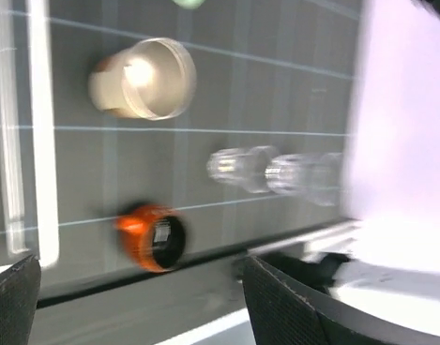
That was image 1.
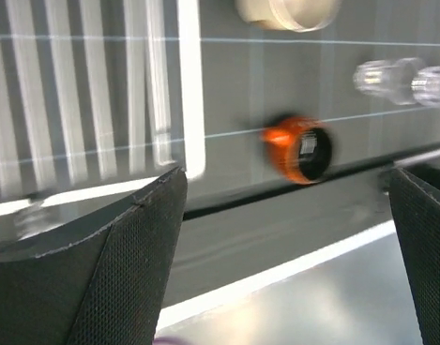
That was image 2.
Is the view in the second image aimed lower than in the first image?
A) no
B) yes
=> B)
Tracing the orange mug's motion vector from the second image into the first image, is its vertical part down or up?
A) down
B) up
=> A)
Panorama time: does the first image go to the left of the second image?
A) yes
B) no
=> B)
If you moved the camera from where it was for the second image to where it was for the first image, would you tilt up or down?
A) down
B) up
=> B)
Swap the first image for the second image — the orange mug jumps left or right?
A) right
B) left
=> A)
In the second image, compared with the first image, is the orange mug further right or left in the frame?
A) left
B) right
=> B)
